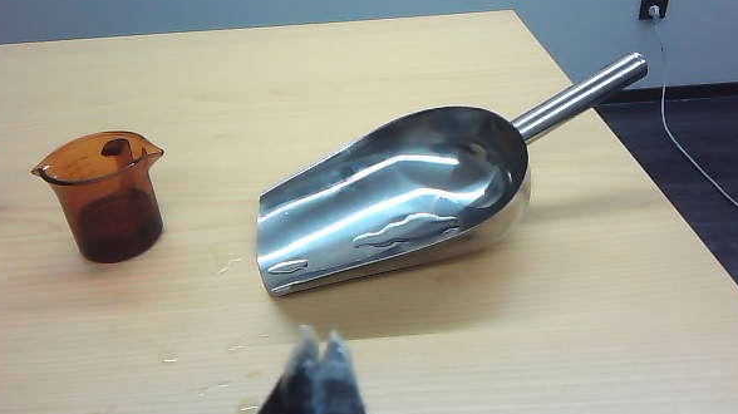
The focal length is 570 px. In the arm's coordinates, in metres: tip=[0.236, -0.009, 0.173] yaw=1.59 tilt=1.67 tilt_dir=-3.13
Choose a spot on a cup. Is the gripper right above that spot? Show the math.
Cup: pixel (101, 195)
Going straight down, the gripper lands: below the image
Gap right in the image ≈ -0.158 m
Gap up in the image ≈ 0.205 m
Image right, in the arm's axes = (cos(yaw), sin(yaw)) = (cos(1.59), sin(1.59)) = (-0.019, 1.000)
Image up, in the arm's axes = (-sin(yaw), cos(yaw)) = (-1.000, -0.019)
Move = gap right × image right + gap up × image up = -0.158 × (-0.019, 1.000) + 0.205 × (-1.000, -0.019) = (-0.202, -0.162) m
Goal = tip + move = (0.236, -0.009) + (-0.202, -0.162) = (0.034, -0.171) m
Distance to move = √((-0.202)² + (-0.162)²) = 0.259 m
Lined up (within 0.02 m)? 0.259 ≥ 0.02, so no
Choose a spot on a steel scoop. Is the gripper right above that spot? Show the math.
Steel scoop: pixel (401, 192)
Going straight down, the gripper lands: below the image
Gap right in the image ≈ 0.013 m
Gap up in the image ≈ 0.236 m
Image right, in the arm's axes = (cos(yaw), sin(yaw)) = (cos(1.59), sin(1.59)) = (-0.019, 1.000)
Image up, in the arm's axes = (-sin(yaw), cos(yaw)) = (-1.000, -0.019)
Move = gap right × image right + gap up × image up = 0.013 × (-0.019, 1.000) + 0.236 × (-1.000, -0.019) = (-0.236, 0.009) m
Goal = tip + move = (0.236, -0.009) + (-0.236, 0.009) = (0.000, 0.000) m
Distance to move = √((-0.236)² + 0.009²) = 0.236 m
Lined up (within 0.02 m)? 0.236 ≥ 0.02, so no
